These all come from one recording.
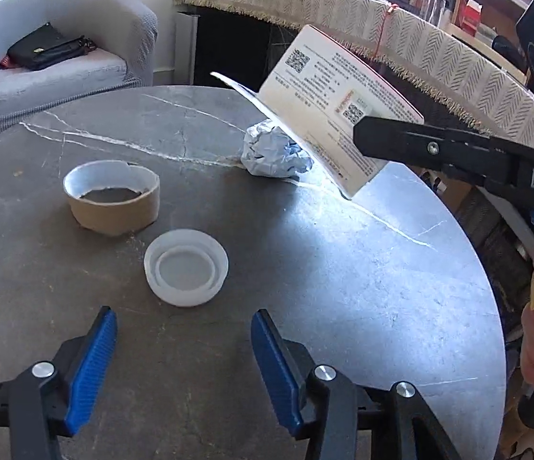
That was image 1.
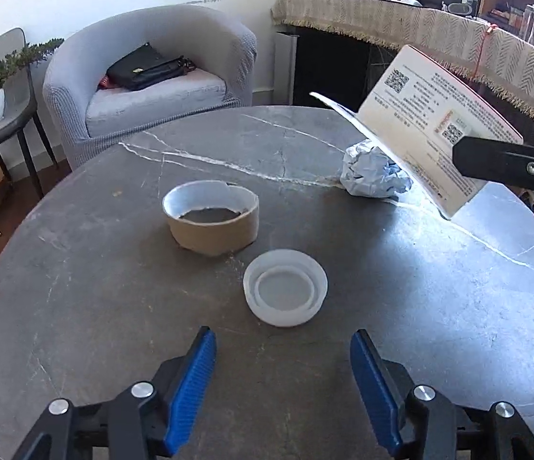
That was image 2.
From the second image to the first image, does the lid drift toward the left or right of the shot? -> left
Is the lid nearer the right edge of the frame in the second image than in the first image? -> yes
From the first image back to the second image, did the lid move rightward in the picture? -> yes
